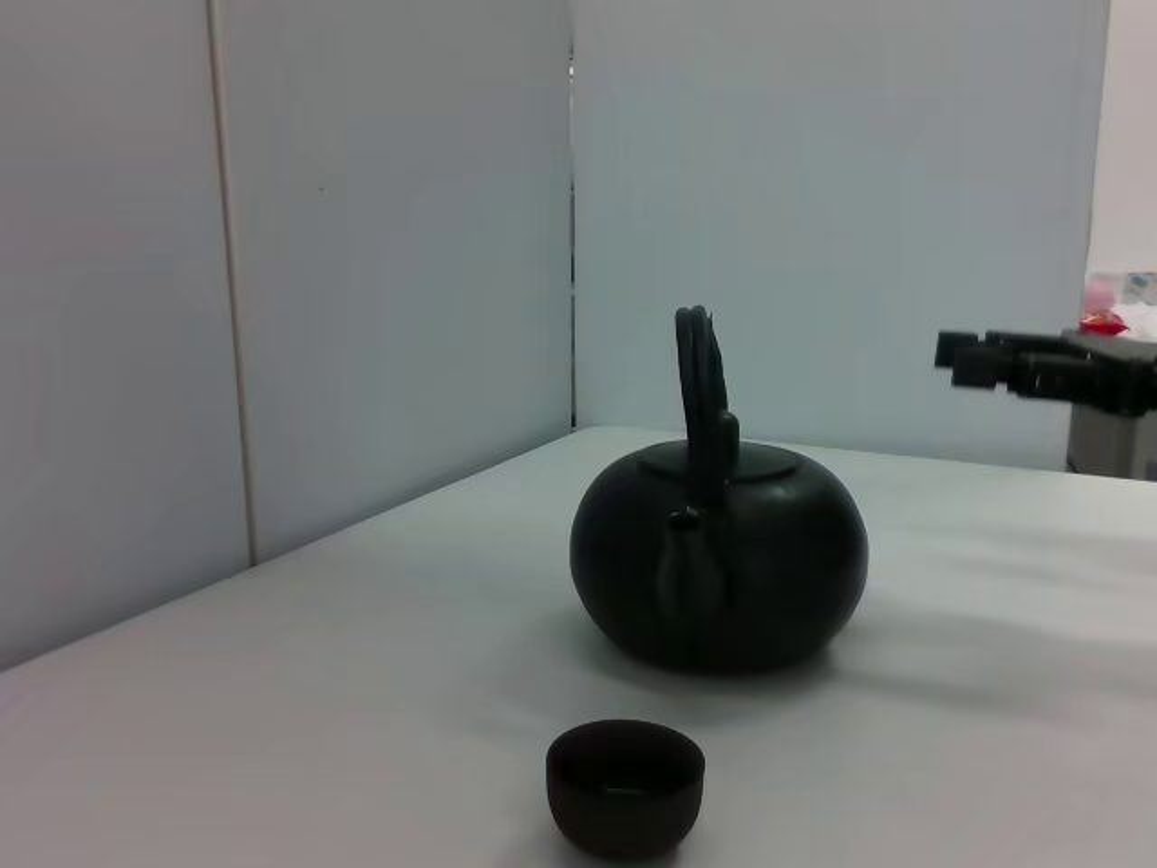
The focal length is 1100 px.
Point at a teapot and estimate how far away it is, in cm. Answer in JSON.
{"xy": [722, 559], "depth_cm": 43.4}
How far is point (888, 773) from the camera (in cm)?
39.6
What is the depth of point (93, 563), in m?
0.535
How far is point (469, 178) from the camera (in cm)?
78.5
